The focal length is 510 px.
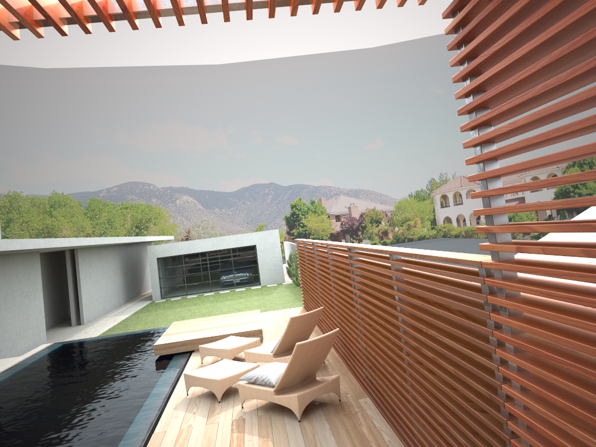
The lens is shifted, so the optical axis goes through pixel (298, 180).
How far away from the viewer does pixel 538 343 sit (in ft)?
7.26

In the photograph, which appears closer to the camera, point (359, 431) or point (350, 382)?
point (359, 431)

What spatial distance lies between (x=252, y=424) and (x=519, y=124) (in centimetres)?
468

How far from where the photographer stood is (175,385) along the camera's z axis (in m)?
7.61

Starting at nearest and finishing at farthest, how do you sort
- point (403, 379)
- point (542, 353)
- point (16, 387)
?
point (542, 353)
point (403, 379)
point (16, 387)

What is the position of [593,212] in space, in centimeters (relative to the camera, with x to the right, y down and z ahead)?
(806, 87, 1401)

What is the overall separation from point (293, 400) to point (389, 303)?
5.44 feet

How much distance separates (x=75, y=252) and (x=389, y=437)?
1830cm

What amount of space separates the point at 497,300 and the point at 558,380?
481 millimetres

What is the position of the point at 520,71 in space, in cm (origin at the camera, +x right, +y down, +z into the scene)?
(96, -47, 222)

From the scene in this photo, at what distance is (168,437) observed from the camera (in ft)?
17.9

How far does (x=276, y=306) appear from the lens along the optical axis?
1826cm

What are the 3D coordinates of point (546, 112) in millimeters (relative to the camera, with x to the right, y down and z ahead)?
(906, -246, 1872)

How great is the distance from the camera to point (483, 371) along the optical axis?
8.99 feet

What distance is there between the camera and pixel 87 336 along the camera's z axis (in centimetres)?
1696

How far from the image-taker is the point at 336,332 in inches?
230

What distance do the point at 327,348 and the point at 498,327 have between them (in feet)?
11.8

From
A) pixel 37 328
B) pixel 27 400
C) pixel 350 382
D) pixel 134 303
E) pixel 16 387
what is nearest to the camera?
pixel 350 382

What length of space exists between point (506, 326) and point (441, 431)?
4.71ft

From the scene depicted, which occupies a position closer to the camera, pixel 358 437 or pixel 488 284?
pixel 488 284

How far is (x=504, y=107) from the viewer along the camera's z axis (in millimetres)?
2158

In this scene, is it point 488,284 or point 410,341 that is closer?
point 488,284

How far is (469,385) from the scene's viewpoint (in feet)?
10.0
